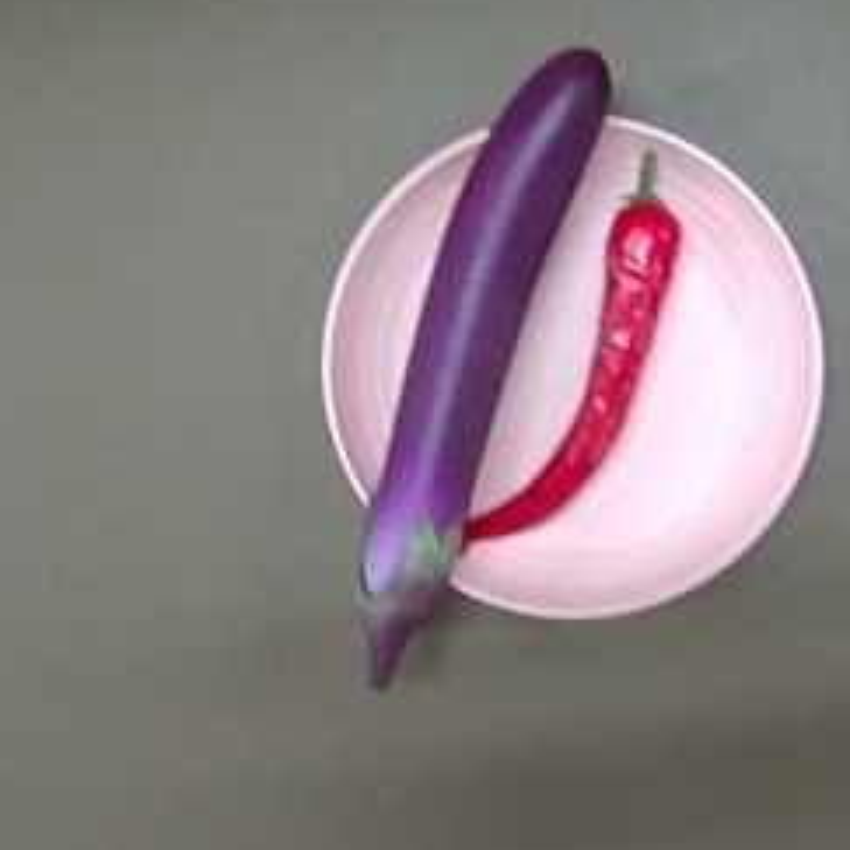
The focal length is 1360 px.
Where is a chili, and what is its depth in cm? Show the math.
Location: (610, 358)
Edges: (519, 534), (671, 211)
Apparent span = sqrt((671 - 519)**2 + (534 - 211)**2) = 357 px
Actual span ~ 14.1 cm
Depth = focal length * actual span / apparent span = 1360 * 14.1 / 357 = 53.7 cm
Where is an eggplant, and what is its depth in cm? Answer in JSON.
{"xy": [473, 341], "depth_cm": 50.5}
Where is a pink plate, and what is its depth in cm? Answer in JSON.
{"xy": [739, 393], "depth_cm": 54.5}
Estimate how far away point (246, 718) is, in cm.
58.4
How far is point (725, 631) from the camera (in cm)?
56.4
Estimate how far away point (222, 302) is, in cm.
56.9
